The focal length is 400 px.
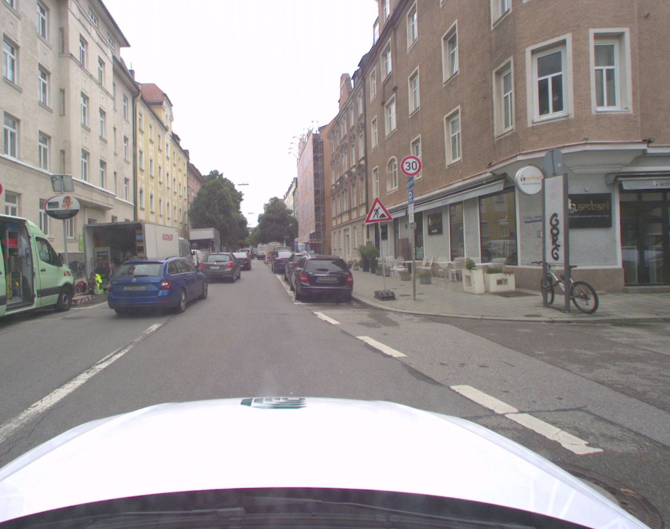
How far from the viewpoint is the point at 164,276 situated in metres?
8.79

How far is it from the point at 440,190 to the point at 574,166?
6.43 metres

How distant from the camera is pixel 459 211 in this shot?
17573 millimetres

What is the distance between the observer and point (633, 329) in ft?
26.2

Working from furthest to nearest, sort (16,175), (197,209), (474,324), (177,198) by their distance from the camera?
(197,209), (177,198), (16,175), (474,324)

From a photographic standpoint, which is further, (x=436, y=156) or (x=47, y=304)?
(x=436, y=156)

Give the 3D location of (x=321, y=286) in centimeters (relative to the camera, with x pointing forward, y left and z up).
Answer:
(1178, 46, -62)

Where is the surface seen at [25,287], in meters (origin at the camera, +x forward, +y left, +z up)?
(8.67, 7.66, -0.58)

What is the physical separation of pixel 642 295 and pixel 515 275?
2.76 metres

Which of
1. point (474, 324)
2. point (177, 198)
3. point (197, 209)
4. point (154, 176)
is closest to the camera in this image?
point (474, 324)

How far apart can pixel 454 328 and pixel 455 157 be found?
1116 centimetres

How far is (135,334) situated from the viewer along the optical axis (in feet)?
22.8

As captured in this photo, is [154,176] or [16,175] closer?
[16,175]

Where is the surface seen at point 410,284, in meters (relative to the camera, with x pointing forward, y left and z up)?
(15.87, -2.72, -0.72)

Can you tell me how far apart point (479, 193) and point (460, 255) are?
366cm

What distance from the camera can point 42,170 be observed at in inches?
741

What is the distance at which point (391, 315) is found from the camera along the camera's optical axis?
9.64 m

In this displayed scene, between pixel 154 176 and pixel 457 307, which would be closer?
pixel 457 307

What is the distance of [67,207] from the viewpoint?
11.7 meters

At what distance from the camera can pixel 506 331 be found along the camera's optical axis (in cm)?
773

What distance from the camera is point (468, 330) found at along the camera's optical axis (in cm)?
792

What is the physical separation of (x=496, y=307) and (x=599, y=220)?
4273mm

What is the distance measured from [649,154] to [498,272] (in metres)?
4.78
